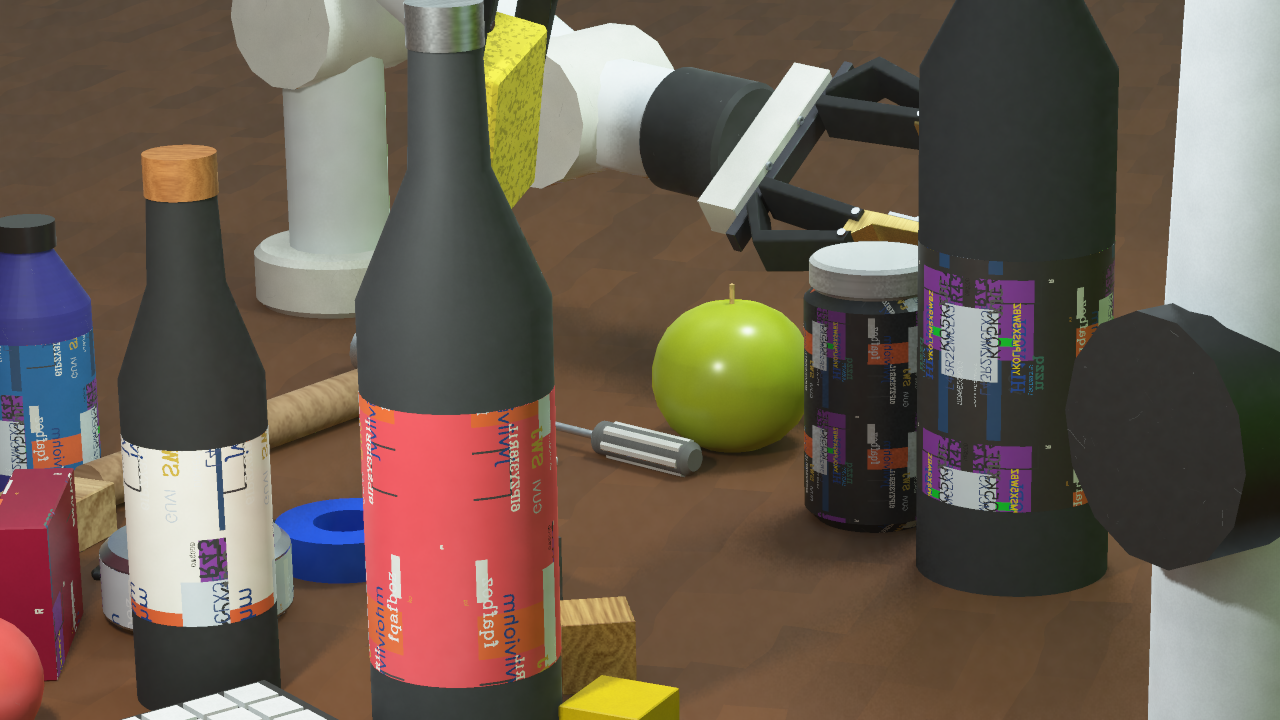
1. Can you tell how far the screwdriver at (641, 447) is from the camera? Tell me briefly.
I'd estimate 164 cm.
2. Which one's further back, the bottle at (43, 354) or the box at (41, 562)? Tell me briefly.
The bottle, by depth.
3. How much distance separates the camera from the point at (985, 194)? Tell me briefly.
Approximately 141 cm.
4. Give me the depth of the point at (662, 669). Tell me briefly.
About 138 cm from the camera.
